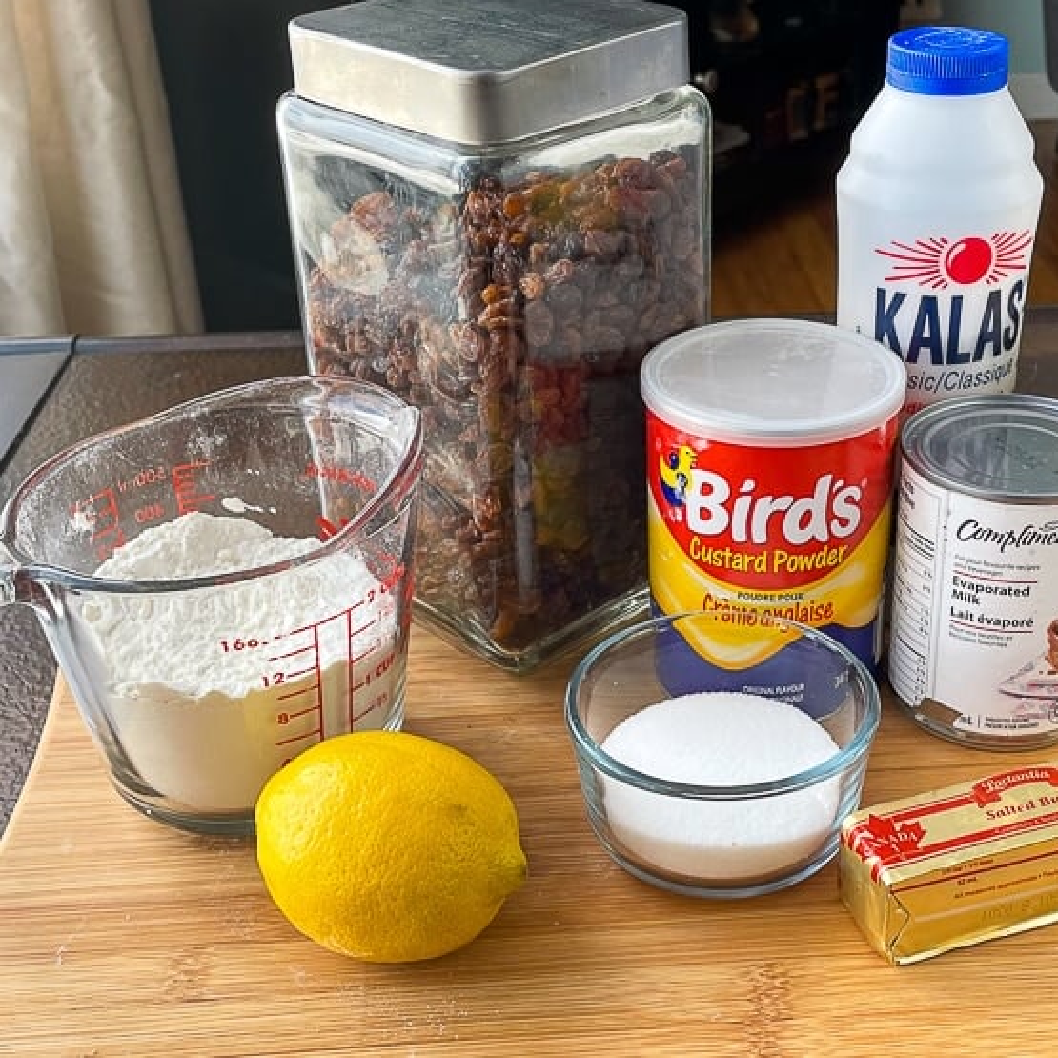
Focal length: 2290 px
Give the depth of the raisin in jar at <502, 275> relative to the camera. 70.4 cm.
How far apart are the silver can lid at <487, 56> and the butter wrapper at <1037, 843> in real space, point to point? They're about 28.5 cm apart.
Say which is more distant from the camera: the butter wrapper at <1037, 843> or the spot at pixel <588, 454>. The spot at pixel <588, 454>.
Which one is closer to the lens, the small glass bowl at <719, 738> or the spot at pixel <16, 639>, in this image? It's the small glass bowl at <719, 738>.
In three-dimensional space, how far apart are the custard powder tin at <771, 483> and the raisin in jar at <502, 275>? Just about 10.5 cm.
